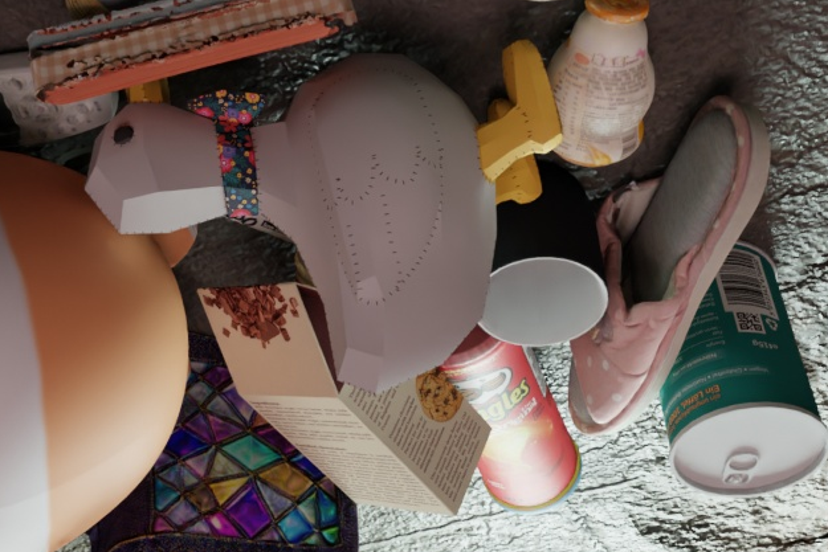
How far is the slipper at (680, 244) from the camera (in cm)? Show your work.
Edge pixels: (739, 104), (573, 422)
Actual size across the view ≈ 23.4 cm
Size in pixels = √((739 - 573)² + (422 - 104)²) = 359 px
Focal length ≈ 1220 px
Distance from the camera = focal length · actual size / size in pixels = 1220 · 23.4 / 359 = 79.5 cm
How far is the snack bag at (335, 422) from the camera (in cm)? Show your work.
Edge pixels: (197, 293), (472, 476)
Actual size across the view ≈ 22.0 cm
Size in pixels = √((472 - 197)² + (476 - 293)²) = 330 px
Distance from the camera = focal length · actual size / size in pixels = 1220 · 22.0 / 330 = 81.3 cm
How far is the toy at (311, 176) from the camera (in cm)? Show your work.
Edge pixels: (94, 143), (558, 143)
Actual size across the view ≈ 26.7 cm
Size in pixels = 558 - 94 = 464 px
Distance from the camera = focal length · actual size / size in pixels = 1220 · 26.7 / 464 = 70.2 cm
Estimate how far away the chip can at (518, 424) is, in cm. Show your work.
Edge pixels: (469, 333), (553, 505)
Actual size across the view ≈ 14.2 cm
Size in pixels = √((553 - 469)² + (505 - 333)²) = 191 px
Distance from the camera = focal length · actual size / size in pixels = 1220 · 14.2 / 191 = 90.7 cm
